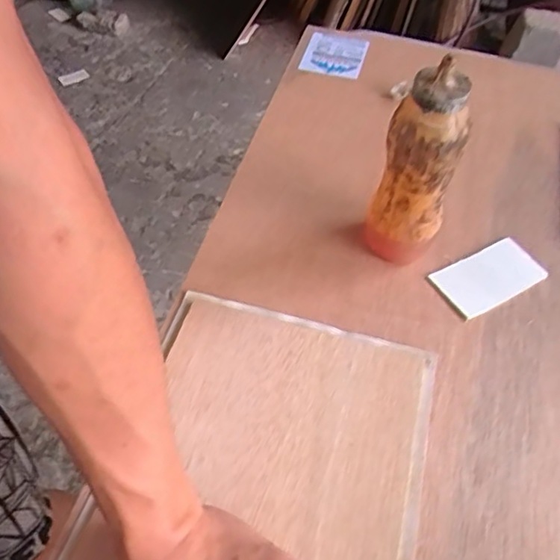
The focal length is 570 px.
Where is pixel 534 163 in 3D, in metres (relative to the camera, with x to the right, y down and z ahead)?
(0.263, -0.120, 0.587)

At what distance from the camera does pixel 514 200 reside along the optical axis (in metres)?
0.552

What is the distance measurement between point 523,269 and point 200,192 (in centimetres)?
126.9

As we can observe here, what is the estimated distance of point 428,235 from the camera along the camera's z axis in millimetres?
477

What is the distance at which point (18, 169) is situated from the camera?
0.177 meters

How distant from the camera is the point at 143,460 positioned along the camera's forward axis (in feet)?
0.908

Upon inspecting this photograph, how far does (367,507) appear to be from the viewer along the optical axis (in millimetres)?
367

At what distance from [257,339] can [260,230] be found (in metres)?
0.120

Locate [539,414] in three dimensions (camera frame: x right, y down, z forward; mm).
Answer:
(191, 99, 419)

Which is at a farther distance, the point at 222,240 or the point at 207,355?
the point at 222,240

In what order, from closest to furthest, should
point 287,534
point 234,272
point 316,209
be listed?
point 287,534 → point 234,272 → point 316,209

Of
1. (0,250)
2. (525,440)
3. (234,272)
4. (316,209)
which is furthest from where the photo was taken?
(316,209)

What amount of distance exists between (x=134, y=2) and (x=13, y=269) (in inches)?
98.14

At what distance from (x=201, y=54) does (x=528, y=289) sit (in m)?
1.991

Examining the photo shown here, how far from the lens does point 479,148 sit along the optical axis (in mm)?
612

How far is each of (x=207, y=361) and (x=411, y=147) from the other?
21.9cm

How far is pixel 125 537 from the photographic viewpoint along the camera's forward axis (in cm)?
29.1

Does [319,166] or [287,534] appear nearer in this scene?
[287,534]

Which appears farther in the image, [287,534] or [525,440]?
[525,440]

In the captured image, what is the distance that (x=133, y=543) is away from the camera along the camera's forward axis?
11.48 inches

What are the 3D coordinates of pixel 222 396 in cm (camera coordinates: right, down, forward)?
(-4.2, 8.5, 41.5)

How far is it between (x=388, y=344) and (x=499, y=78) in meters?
0.390

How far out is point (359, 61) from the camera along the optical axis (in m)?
0.713
